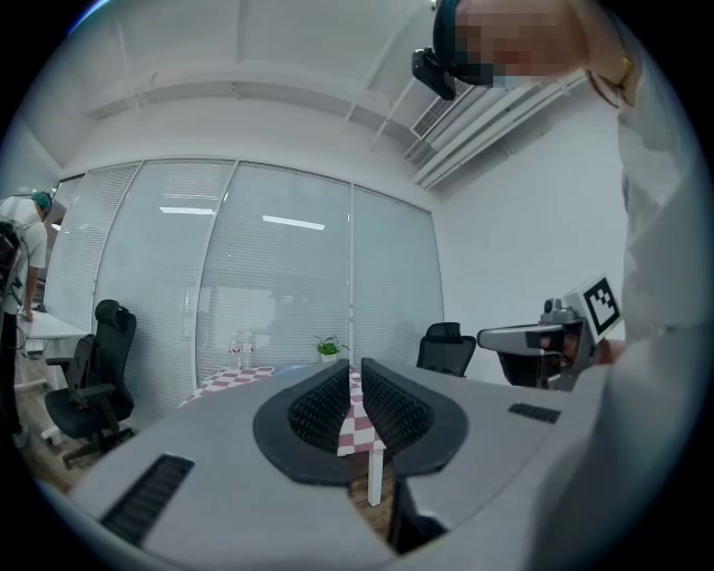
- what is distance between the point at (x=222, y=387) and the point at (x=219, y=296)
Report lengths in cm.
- As the crow flies, the point at (x=222, y=387) to the point at (x=219, y=296) is 61.3cm.
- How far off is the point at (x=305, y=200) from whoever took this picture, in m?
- The camera sees the point at (x=305, y=200) at a depth of 1.305m.
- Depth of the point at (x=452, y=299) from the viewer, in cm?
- The z-distance from the camera to the point at (x=452, y=299) is 166.4cm.
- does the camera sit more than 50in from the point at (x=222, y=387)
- No
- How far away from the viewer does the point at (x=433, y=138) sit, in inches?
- The z-distance from the camera to the point at (x=433, y=138) is 58.6in.
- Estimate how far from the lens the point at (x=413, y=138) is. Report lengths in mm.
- The point at (x=413, y=138) lies at roughly 1976mm from the camera.
